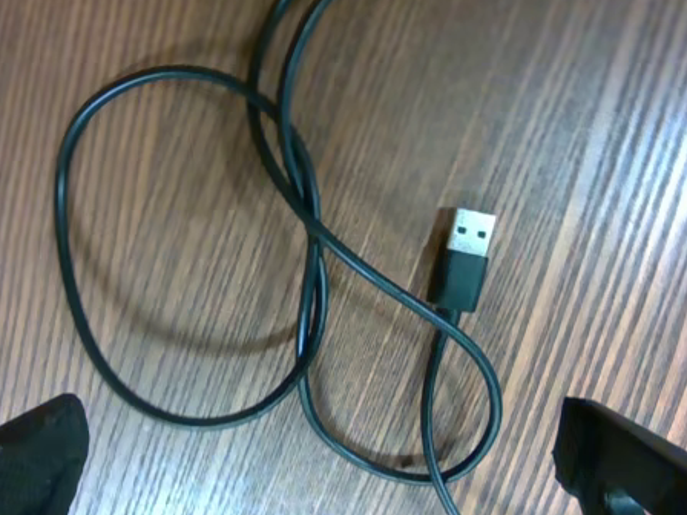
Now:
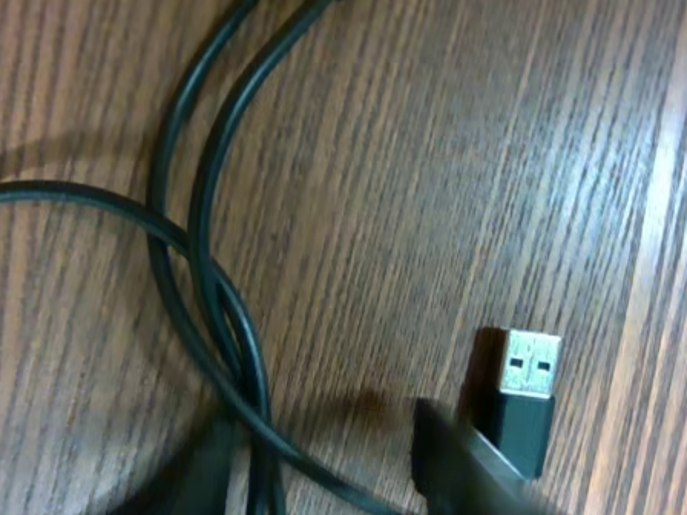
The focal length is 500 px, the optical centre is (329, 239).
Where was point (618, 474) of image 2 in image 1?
[549, 325]
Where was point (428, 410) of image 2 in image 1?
on the gripper
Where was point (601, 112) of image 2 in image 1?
[563, 61]
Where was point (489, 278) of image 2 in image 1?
[467, 172]
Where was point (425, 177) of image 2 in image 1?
[427, 96]
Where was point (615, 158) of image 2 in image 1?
[571, 94]
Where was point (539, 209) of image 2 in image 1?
[507, 126]
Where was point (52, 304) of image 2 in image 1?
[171, 160]
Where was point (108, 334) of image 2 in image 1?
[204, 184]
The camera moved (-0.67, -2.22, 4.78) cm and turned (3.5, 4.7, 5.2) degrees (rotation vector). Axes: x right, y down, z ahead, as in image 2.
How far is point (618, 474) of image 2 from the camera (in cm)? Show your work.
Match in image 1: (549, 325)
Lens distortion: small
With the camera's turn undone = (549, 325) rotated by (-3.5, -4.7, -5.2) degrees = (512, 335)
Disparity in y = 335 - 474 = -139 px
Pixels from centre = 335 - 239 = 96 px
Depth = (focal length * move down - pixels from centre * move ahead) / disparity = (500 * (-2.22) - 96 * 4.78) / (-139) = (-1110 - 458.88) / (-139) = -1568.88 / (-139) = 11.3 cm
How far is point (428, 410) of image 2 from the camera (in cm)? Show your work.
Match in image 1: it moves with the camera, so can't triangulate
Depth by eye: about 8.9 cm
